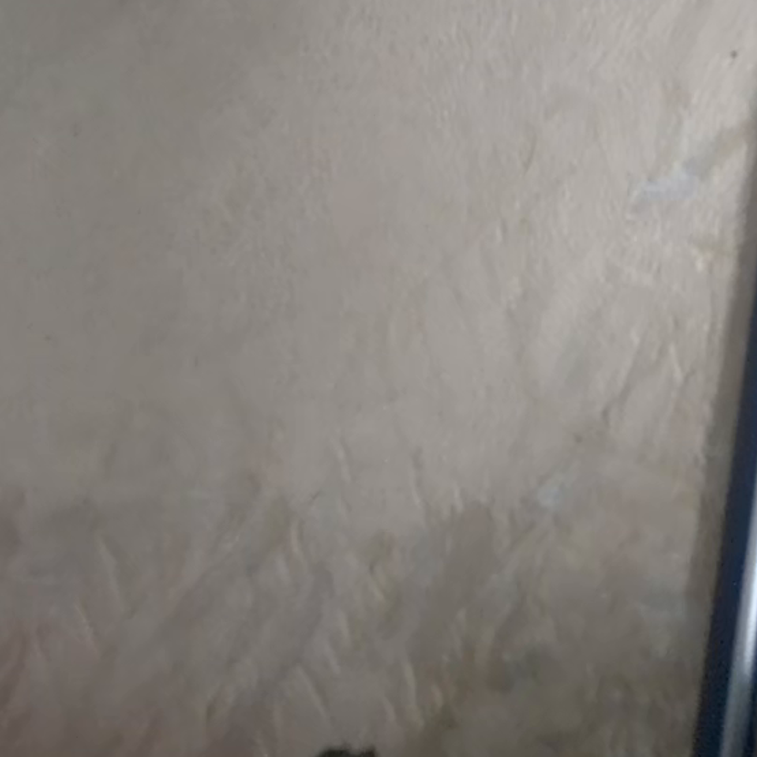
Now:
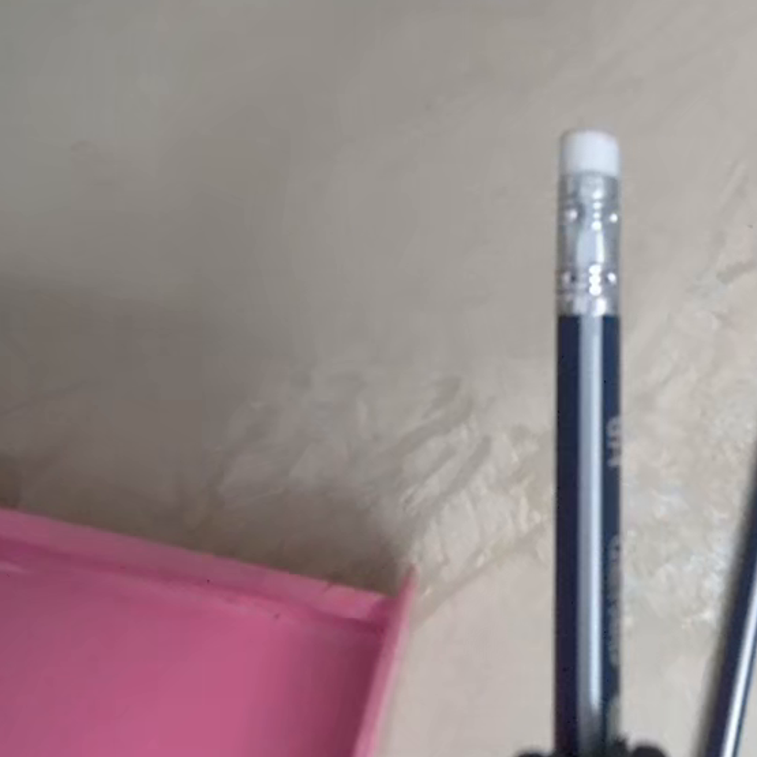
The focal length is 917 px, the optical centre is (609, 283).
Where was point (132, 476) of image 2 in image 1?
out of view
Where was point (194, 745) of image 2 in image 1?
out of view
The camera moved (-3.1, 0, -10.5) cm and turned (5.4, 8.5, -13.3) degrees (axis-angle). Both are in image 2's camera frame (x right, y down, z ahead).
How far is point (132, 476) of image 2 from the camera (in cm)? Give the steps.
Match in image 1: out of view, so can't triangulate
Depth by eye ≈ 20.1 cm
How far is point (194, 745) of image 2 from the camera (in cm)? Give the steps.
Match in image 1: out of view, so can't triangulate
Depth by eye ≈ 19.1 cm
